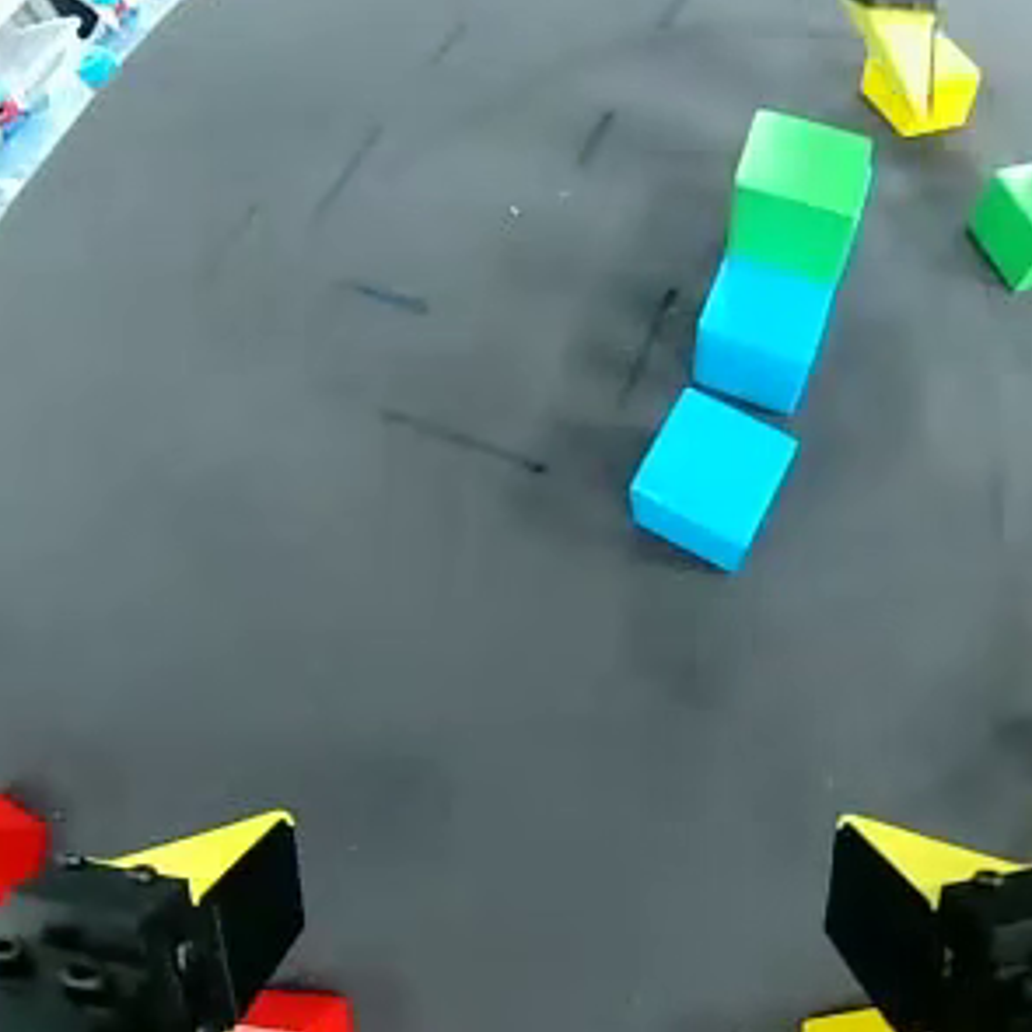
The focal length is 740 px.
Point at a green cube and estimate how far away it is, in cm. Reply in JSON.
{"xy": [802, 173], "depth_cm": 14.9}
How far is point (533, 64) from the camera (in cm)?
24.3
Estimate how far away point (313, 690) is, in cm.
19.5
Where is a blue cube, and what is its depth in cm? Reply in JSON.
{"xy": [704, 491], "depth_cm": 16.5}
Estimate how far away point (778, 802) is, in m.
0.174
